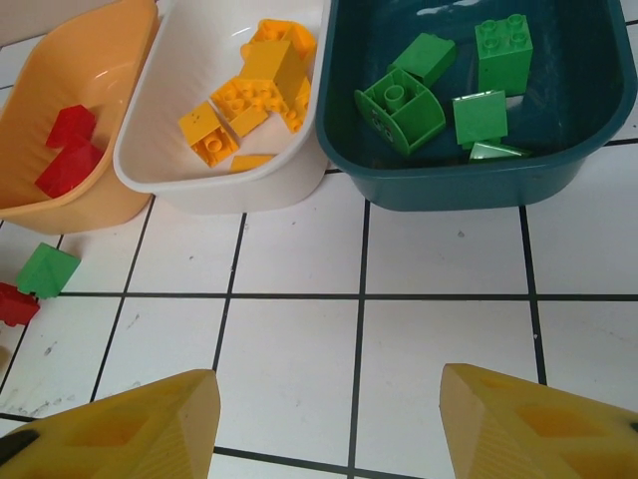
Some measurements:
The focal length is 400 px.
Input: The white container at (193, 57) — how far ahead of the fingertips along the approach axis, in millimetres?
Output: Approx. 349mm.
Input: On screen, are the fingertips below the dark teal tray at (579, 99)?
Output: Yes.
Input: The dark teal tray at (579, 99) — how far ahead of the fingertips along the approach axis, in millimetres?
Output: Approx. 188mm.
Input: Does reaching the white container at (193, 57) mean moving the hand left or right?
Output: Going by the photo, left.
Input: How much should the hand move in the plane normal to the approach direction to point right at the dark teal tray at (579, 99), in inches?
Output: Shift 6.2in right and 1.8in up.
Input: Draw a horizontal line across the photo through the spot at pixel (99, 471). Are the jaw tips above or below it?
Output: In the photo, the jaw tips are above the spot at pixel (99, 471).
